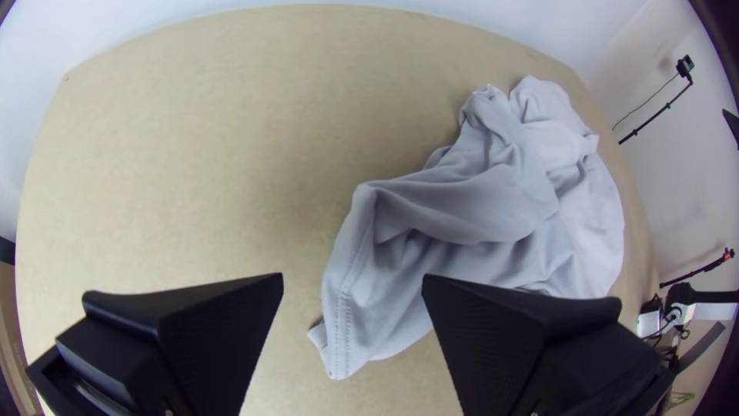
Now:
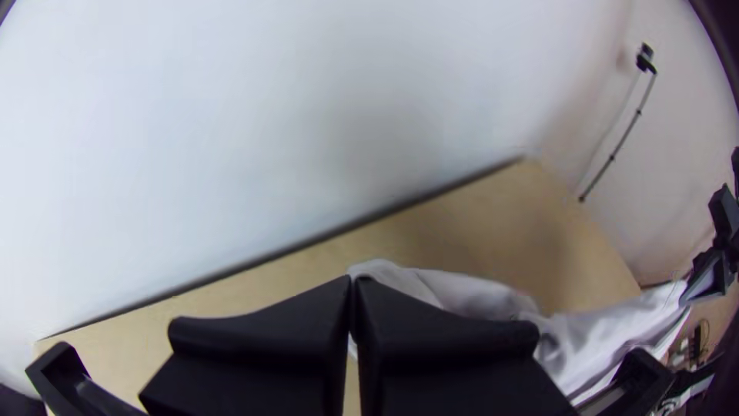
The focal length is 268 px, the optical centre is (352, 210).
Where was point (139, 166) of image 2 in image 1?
out of view
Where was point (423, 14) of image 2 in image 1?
out of view
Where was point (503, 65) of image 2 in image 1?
out of view
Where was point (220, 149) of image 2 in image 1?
out of view
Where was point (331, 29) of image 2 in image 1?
out of view
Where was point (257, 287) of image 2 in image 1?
[364, 12]
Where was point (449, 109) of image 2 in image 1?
out of view
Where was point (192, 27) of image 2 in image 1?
out of view
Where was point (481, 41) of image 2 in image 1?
out of view
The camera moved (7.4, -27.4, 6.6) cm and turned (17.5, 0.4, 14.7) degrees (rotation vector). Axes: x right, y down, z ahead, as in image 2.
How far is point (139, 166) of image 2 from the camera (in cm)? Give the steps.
Same point in image 1: out of view, so can't triangulate
Estimated depth ≈ 17.5 cm
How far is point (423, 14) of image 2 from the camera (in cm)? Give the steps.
Same point in image 1: out of view, so can't triangulate
Estimated depth ≈ 21.1 cm
